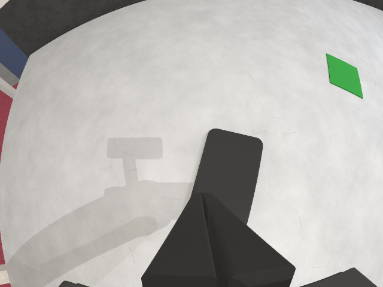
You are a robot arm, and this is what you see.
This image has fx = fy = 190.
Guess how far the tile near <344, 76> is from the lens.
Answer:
10.2 in.
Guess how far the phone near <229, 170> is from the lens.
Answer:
8.8 in.
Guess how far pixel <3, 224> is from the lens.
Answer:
9.1 in.
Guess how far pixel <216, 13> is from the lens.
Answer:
13.5 in.
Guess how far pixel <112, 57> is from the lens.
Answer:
12.8 in.
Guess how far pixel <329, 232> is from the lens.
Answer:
7.3 in.
